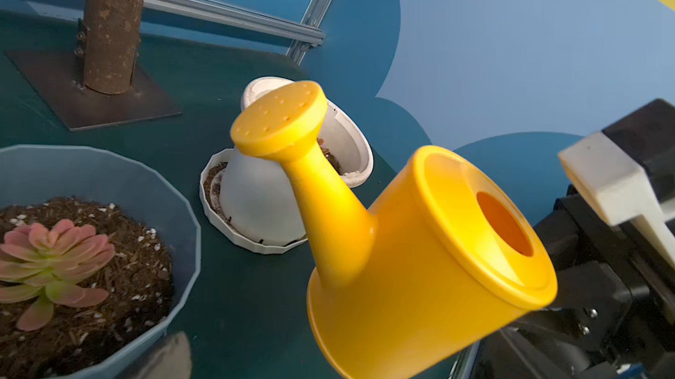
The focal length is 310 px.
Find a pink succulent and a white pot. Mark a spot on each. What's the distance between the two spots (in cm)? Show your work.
Pink succulent: at (41, 258), depth ~ 17.4 cm
White pot: at (259, 202), depth ~ 33.9 cm
Gap in the image plane ~ 7.9 cm
Depth gap = 33.9 - 17.4 = 16.5 cm
Distance = sqrt(gap in the image plane**2 + depth gap**2) = sqrt(7.9**2 + 16.5**2) = 18.3 cm
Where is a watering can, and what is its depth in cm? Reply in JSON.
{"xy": [433, 266], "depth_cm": 13.7}
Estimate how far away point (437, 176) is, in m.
0.16
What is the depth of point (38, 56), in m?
0.39
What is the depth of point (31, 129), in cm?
32.4
